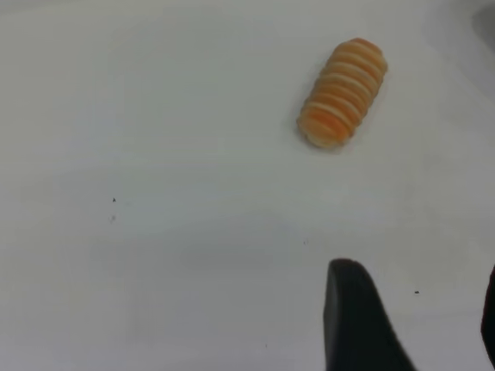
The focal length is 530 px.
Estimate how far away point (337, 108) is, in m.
0.538
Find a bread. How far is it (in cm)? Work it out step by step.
Position in the image: (349, 83)
Edge pixels: (317, 79), (367, 108)
Size in the image = sqrt((367 - 317)^2 + (108 - 79)^2) = 58 px
Physical size ≈ 6.3 cm
Depth = focal length * physical size / size in the image = 530 * 6.3 / 58 = 57.6 cm
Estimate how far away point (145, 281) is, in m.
0.485
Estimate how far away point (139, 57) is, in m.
0.634
